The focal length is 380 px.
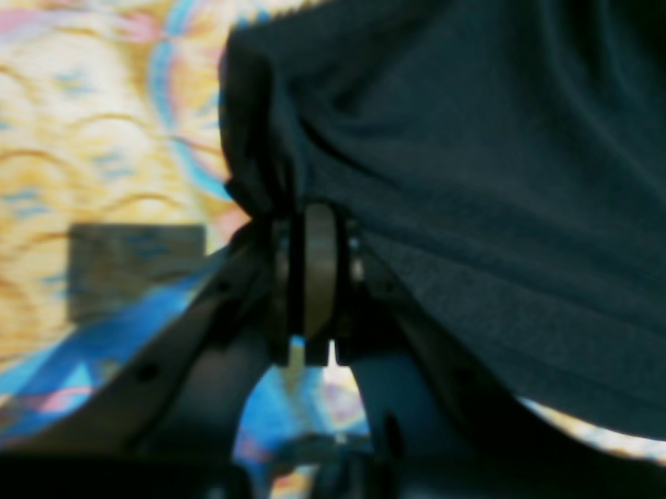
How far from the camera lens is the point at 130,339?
4.63 inches

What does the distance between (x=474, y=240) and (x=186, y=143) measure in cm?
10.6

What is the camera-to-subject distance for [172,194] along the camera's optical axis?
12.2 cm

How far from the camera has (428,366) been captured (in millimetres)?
66

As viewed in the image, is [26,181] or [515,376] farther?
[515,376]

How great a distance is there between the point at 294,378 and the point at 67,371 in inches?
2.85

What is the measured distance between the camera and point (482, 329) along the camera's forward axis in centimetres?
14.2

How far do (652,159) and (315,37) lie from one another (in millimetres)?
141

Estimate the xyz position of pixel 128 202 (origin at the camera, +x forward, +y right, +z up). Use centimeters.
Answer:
(11.9, -6.6, 1.5)

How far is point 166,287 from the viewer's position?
12.0 cm

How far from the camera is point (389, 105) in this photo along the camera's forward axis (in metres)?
0.132

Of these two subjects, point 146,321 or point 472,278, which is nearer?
point 146,321

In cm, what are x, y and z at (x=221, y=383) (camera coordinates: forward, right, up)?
(7.5, -2.3, -2.7)

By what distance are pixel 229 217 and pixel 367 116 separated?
2.28 inches

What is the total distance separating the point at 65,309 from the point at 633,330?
0.681ft

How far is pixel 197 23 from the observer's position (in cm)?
12.4

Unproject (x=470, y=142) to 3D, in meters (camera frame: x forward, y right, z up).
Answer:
(0.142, 0.050, 0.040)

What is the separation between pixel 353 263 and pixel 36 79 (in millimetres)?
115

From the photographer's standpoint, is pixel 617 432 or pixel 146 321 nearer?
pixel 146 321

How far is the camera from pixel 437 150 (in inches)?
5.43

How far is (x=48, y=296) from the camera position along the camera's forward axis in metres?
0.113
